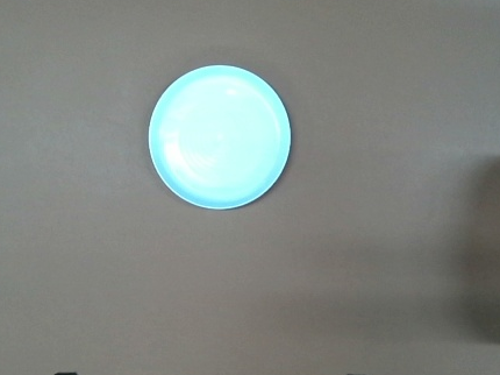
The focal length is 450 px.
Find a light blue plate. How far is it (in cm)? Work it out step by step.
Position in the image: (219, 132)
Opposite edges: (219, 65), (219, 209)
Apparent span = 209 - 65 = 144 px
True span: about 18.5 cm
Depth = focal length * true span / apparent span = 450 * 18.5 / 144 = 57.8 cm
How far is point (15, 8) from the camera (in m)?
0.60
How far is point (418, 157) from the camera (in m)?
0.60
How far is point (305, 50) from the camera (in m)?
0.59
